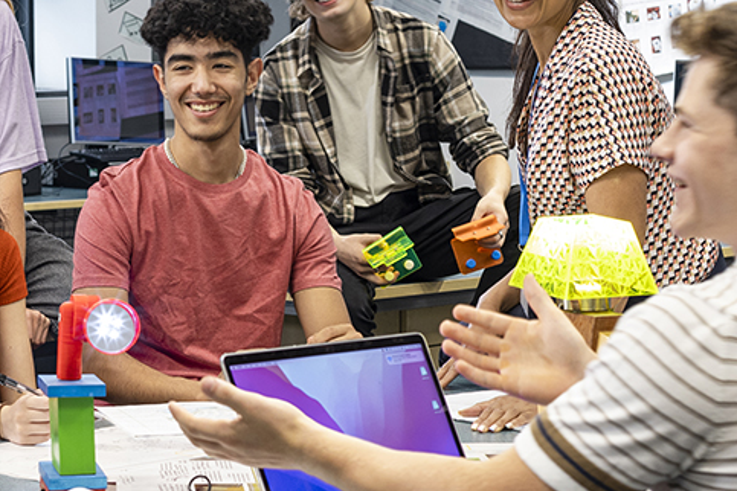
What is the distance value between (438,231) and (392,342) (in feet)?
6.67

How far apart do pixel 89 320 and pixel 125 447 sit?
0.22m

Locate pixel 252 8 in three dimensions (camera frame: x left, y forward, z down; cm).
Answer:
(19, 282, -38)

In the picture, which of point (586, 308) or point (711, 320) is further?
point (586, 308)

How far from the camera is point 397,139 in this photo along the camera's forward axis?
3.95 m

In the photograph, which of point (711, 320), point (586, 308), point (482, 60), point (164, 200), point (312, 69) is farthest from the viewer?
point (482, 60)

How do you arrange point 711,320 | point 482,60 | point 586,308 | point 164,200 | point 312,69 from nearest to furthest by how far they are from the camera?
point 711,320 < point 586,308 < point 164,200 < point 312,69 < point 482,60

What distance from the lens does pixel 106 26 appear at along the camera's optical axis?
21.9 ft

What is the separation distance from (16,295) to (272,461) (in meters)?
1.28

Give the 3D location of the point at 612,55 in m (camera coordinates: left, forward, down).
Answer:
(-0.37, 2.67, -0.29)

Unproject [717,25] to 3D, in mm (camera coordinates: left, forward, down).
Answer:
(-287, 1448, -181)

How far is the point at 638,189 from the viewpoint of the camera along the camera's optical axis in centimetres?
265

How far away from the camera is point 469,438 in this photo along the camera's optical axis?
7.61 ft

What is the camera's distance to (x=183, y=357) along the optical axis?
9.21 ft

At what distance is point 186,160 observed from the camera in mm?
2867

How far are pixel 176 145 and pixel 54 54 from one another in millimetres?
4104

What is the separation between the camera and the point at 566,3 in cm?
288

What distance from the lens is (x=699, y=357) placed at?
1.35m

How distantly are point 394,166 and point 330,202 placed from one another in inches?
6.6

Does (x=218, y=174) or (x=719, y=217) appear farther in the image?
(x=218, y=174)

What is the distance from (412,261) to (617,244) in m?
1.26

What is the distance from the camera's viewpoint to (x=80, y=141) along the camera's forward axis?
6195 mm

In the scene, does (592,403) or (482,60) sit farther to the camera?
(482,60)
